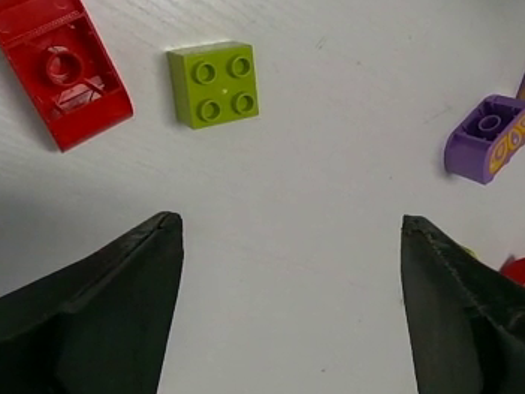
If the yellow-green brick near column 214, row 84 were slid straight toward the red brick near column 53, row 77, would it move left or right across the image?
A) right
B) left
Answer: B
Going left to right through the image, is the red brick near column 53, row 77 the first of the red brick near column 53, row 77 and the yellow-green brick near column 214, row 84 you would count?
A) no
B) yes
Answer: B
